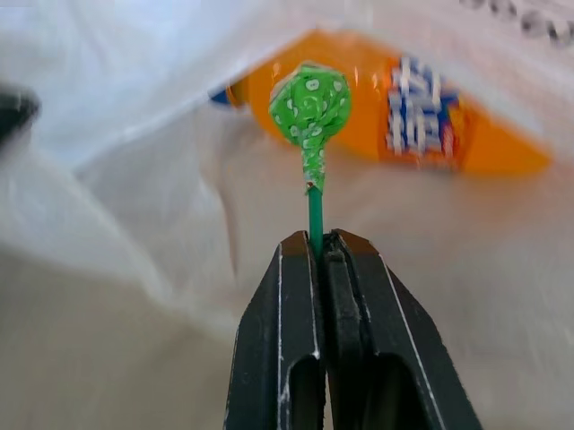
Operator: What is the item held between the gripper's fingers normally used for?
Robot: It is a sweet that people eat by licking or sucking it.
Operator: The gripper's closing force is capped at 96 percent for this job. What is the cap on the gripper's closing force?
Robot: The closing force is capped at 96 percent.
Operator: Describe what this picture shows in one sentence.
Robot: A dark gripper holds a green wrapped lollipop by its stick, with a blurry orange bottle-shaped item and whitish, translucent sheeting behind it.
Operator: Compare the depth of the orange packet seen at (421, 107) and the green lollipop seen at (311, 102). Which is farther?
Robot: The orange packet, it's more distant.
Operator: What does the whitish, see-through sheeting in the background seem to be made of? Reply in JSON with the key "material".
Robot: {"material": "plastic"}
